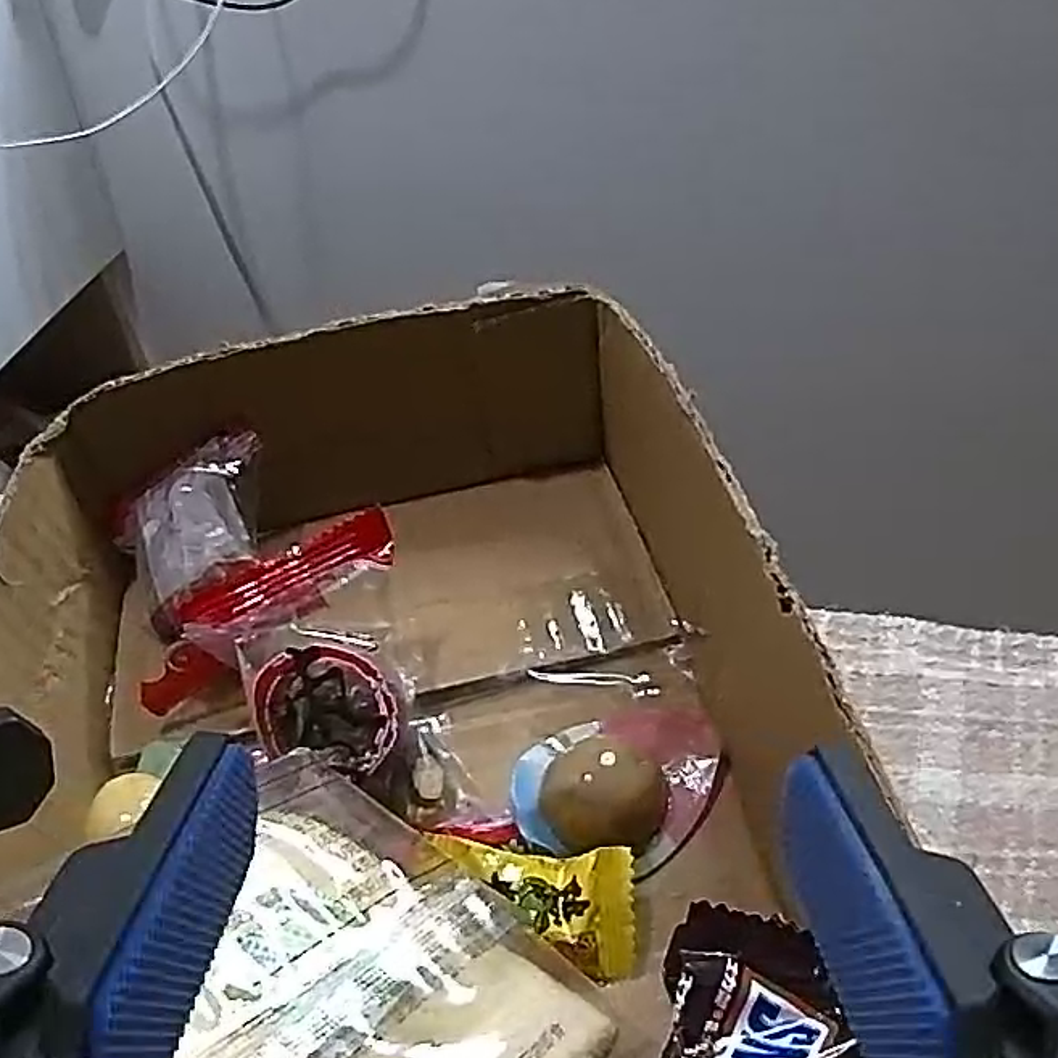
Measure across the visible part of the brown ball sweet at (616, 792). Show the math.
True size: about 2.8 cm
Edges: (536, 799), (666, 789)
Apparent size = sqrt((666 - 536)^2 + (799 - 789)^2) = 130 px
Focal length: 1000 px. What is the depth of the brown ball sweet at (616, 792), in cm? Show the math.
Distance = focal length * true size / apparent size = 1000 * 2.8 / 130 = 21.5 cm
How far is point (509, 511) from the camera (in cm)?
28.6
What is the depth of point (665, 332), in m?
0.64
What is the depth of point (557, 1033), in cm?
14.2
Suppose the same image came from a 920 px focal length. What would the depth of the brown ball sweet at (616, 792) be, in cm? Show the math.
Distance = focal length * true size / apparent size = 920 * 2.8 / 130 = 19.8 cm
